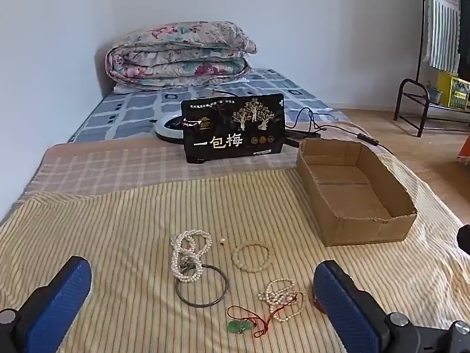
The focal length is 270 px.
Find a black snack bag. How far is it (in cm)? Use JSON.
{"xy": [233, 133], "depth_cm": 58.6}
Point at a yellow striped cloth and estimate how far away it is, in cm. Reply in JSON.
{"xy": [132, 344], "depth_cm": 26.9}
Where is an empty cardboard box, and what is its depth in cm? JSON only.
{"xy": [350, 192], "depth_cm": 47.1}
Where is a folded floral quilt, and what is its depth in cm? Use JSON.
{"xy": [177, 53], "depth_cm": 117.5}
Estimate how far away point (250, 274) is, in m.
0.35
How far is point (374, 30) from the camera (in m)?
1.50
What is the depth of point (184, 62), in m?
1.21
